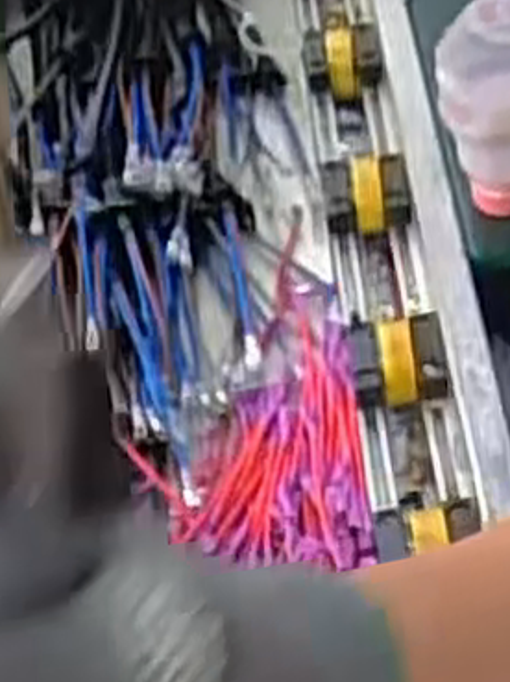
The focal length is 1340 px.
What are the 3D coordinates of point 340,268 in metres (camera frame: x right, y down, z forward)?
(0.054, -0.044, 0.844)

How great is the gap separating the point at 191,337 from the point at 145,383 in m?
0.051

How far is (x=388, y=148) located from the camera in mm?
900

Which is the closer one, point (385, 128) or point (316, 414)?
point (316, 414)

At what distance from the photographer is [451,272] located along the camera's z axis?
0.742m

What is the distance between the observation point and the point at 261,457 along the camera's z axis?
759 mm

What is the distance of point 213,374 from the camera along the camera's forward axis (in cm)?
81.7

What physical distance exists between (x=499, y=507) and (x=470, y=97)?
8.22 inches

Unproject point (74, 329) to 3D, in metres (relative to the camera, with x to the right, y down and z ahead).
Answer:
(-0.111, -0.006, 0.853)

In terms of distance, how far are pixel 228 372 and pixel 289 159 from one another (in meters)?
0.186

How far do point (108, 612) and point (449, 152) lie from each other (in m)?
0.580

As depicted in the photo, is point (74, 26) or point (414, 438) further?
point (74, 26)

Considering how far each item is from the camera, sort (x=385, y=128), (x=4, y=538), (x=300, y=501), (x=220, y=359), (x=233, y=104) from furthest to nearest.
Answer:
(x=233, y=104) > (x=385, y=128) > (x=220, y=359) > (x=300, y=501) > (x=4, y=538)

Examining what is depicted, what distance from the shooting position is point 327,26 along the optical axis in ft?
3.313

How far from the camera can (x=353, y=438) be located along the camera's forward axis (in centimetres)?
73.7

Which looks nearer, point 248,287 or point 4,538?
point 4,538

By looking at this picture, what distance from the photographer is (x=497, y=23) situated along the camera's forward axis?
73.0 centimetres

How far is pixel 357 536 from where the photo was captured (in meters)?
0.701

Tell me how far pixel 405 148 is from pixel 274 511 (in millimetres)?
276

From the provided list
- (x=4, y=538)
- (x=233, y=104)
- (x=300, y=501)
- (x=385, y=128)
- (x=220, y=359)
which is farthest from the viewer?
(x=233, y=104)

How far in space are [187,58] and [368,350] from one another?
0.323 meters

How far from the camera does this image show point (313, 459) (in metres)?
0.743

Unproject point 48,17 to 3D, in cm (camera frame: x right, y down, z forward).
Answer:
(-15.7, -24.7, 109.0)
